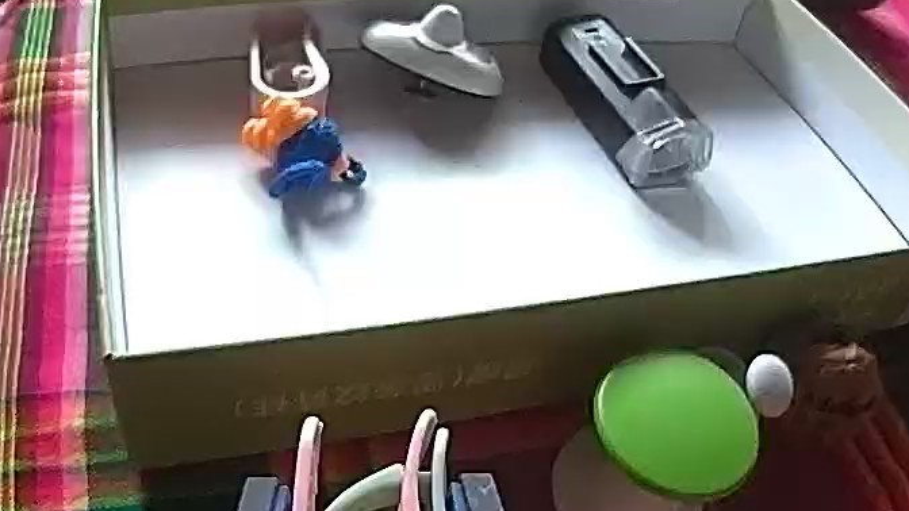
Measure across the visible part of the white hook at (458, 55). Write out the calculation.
Real span ~ 3.5 cm
Edge pixels: (397, 21), (502, 80)
Span in the image = sqrt((502 - 397)**2 + (80 - 21)**2) = 120 px
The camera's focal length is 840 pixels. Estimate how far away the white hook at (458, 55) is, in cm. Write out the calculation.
Distance = focal length * real span / span in the image = 840 * 3.5 / 120 = 24.5 cm
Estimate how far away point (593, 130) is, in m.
0.244
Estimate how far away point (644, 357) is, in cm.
15.2
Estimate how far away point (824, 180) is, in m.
0.246
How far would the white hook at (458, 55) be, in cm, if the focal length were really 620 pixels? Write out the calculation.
Distance = focal length * real span / span in the image = 620 * 3.5 / 120 = 18.1 cm
